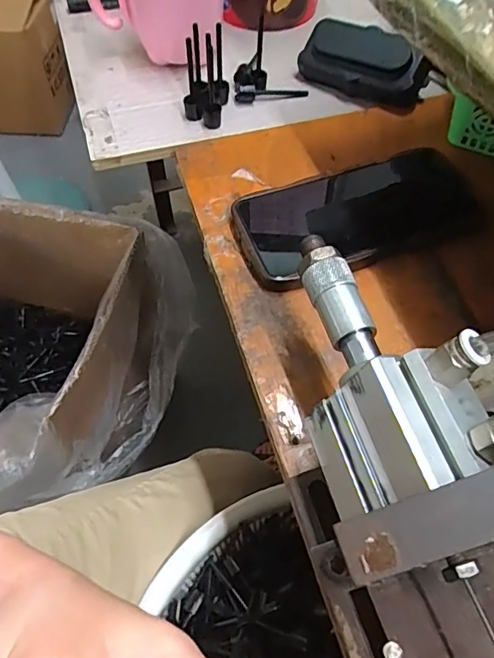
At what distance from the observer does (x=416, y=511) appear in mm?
160

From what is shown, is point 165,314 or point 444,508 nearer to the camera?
point 444,508

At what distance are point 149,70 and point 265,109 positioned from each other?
0.115m

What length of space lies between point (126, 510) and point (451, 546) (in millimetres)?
331

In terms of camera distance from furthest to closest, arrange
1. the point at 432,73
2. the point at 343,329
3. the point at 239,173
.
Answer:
the point at 432,73, the point at 239,173, the point at 343,329

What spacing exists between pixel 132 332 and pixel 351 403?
0.529 meters

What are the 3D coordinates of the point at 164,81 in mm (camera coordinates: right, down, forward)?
(-72, -219, 442)

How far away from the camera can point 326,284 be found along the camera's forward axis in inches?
9.38

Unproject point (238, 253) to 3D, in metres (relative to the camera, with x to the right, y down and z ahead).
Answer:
(-0.006, -0.051, 0.340)

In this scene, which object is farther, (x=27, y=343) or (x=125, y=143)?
(x=27, y=343)

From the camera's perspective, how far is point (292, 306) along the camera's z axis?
317mm

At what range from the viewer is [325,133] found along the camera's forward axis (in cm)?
40.3

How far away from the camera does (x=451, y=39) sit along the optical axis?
23.5cm

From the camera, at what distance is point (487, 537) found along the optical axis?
0.496 ft

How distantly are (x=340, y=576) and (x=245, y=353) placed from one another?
13.9 centimetres

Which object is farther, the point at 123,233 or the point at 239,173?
the point at 123,233

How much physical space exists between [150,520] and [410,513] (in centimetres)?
31.4

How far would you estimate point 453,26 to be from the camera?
0.772ft

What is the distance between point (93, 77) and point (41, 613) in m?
0.435

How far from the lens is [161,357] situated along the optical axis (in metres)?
0.735

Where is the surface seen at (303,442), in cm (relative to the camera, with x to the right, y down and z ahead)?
(3.1, 6.2, 27.2)

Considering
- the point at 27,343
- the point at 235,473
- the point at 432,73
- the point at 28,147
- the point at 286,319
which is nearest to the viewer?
the point at 286,319

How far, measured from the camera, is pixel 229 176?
0.377 metres
